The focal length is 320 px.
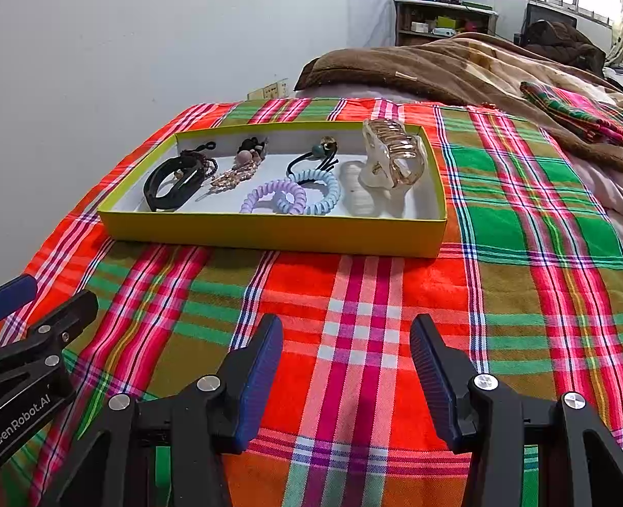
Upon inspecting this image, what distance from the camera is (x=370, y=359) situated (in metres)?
0.157

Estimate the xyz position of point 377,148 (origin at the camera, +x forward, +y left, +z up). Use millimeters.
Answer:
(218, -47, 77)

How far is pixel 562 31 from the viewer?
1178 mm

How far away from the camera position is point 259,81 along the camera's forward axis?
44.88 inches

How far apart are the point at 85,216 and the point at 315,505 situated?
0.342m

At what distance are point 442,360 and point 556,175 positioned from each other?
0.299 m

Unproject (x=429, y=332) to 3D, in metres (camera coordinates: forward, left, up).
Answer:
(0.099, -0.040, -0.027)

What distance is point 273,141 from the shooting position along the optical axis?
31.4cm

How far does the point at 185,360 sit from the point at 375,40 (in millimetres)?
2139

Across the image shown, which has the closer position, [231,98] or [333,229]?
[333,229]

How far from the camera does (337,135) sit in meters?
0.297

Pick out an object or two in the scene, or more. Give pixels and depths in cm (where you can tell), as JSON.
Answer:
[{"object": "brown blanket", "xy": [474, 69], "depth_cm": 58.5}, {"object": "black band", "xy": [170, 189]}, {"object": "yellow tray", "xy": [275, 233], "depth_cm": 20.3}]

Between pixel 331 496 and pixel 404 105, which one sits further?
pixel 404 105

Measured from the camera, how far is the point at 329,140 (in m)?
0.297

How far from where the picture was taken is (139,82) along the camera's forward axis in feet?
2.445

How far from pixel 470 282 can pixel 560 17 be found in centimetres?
259.0

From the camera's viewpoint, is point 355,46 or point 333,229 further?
point 355,46

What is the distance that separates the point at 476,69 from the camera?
1.939 ft
